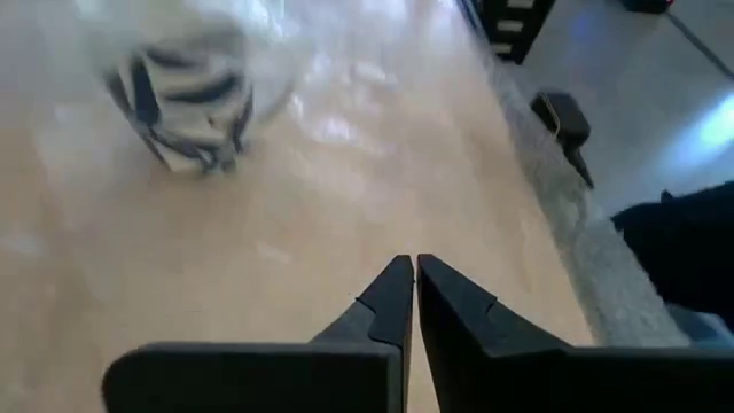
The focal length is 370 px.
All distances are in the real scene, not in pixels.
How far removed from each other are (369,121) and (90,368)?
0.773 ft

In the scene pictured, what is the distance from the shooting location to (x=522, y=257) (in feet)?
0.810

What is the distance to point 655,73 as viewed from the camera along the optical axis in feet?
6.299

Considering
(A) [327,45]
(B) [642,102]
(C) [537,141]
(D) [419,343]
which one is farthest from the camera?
(B) [642,102]

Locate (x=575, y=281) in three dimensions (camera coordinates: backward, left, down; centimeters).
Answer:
(-24.2, -13.5, 4.7)

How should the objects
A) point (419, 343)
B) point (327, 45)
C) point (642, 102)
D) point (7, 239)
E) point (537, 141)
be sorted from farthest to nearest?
point (642, 102)
point (327, 45)
point (537, 141)
point (7, 239)
point (419, 343)

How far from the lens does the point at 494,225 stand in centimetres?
25.8

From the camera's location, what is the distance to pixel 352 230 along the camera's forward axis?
0.241 m

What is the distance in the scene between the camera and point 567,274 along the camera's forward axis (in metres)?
0.244

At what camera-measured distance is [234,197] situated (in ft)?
0.796

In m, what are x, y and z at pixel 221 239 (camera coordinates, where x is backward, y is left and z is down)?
(-0.225, 0.090, 0.017)

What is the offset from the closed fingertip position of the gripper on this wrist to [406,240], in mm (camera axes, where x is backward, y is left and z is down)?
(-133, -14, 0)

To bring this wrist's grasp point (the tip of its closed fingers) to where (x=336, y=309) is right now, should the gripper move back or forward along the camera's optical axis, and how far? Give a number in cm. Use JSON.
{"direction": "forward", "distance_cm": 10.2}

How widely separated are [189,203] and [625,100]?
81.79 inches

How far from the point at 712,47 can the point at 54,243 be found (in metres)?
3.112

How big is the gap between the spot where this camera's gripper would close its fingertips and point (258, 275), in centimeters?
13.1

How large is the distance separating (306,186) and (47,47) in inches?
9.88

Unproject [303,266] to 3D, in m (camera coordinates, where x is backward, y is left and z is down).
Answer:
(-0.222, 0.040, 0.033)

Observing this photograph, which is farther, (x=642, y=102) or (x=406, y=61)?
(x=642, y=102)

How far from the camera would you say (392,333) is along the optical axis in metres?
0.064

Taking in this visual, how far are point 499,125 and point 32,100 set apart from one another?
35.8cm

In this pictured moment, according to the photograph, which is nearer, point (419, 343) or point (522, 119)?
point (419, 343)

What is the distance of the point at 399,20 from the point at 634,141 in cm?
162.9

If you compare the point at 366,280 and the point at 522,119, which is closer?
the point at 366,280

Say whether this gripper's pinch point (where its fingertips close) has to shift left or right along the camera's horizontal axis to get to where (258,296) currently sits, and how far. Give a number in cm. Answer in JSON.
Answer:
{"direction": "left", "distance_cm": 7.3}

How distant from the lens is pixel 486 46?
387 millimetres

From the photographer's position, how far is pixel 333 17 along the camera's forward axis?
0.380 meters
